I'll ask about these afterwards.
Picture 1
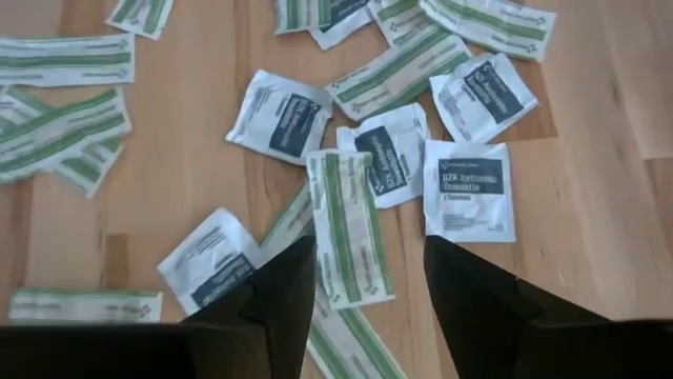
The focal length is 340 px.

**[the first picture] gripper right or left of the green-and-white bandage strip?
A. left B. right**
B

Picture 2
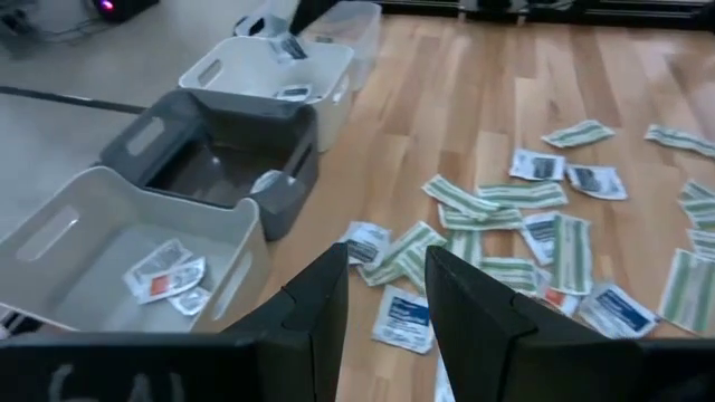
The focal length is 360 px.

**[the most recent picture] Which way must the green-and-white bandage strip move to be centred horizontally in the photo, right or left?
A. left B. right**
A

